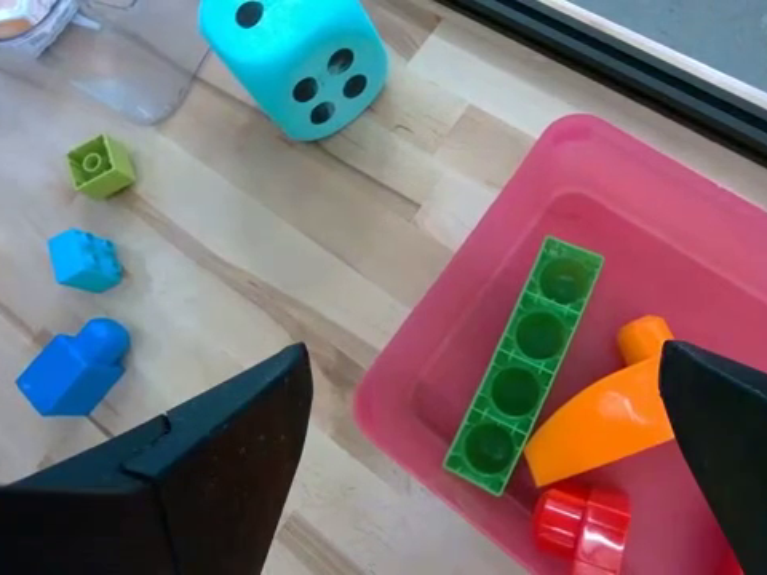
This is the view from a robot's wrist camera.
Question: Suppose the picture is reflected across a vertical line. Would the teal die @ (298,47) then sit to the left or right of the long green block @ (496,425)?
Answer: right

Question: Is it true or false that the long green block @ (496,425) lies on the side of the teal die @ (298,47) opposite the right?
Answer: false

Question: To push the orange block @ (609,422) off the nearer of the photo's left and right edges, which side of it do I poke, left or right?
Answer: left

